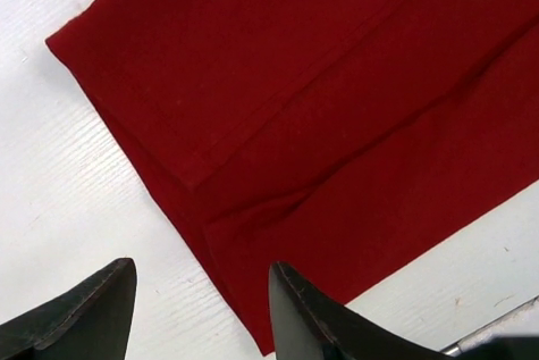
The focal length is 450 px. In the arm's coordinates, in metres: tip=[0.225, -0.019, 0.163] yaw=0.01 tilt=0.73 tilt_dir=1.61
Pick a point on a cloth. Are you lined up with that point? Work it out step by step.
Cloth: at (321, 103)
Going straight down, the gripper lands at: (216, 210)
Error right in the image ≈ 0.067 m
Error up in the image ≈ 0.068 m
Image right, in the arm's axes = (cos(yaw), sin(yaw)) = (cos(0.01), sin(0.01)) = (1.000, 0.010)
Image up, in the arm's axes = (-sin(yaw), cos(yaw)) = (-0.010, 1.000)
Move = error right · image right + error up · image up = 0.067 · (1.000, 0.010) + 0.068 · (-0.010, 1.000) = (0.066, 0.069) m
Goal = tip + move = (0.225, -0.019) + (0.066, 0.069) = (0.291, 0.050) m
Length of the move = √(0.066² + 0.069²) = 0.095 m
Lined up (within 0.02 m)? 0.095 ≥ 0.02, so no
